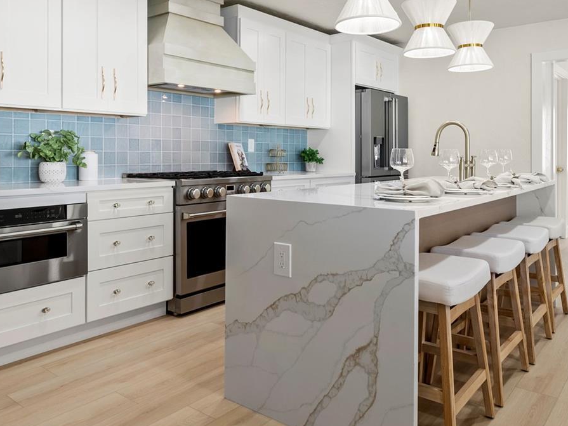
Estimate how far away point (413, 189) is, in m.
2.113
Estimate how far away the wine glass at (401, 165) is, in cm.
235.2
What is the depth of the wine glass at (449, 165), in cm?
272.7
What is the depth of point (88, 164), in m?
3.451
